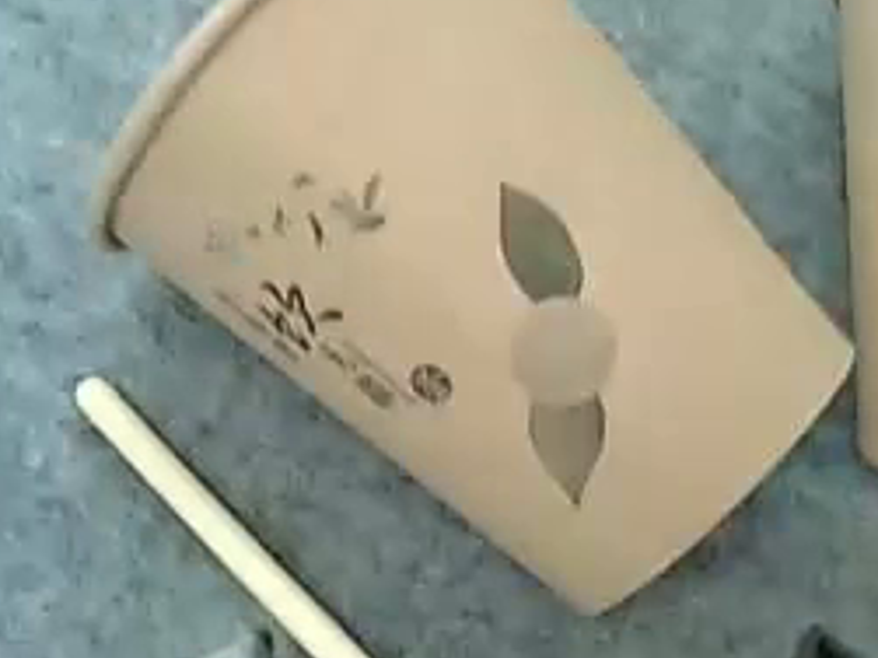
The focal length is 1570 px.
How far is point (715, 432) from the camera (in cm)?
18.4
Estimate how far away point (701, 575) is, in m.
0.23
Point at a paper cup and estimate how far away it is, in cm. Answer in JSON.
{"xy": [397, 166], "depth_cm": 17.7}
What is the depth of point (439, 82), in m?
0.17
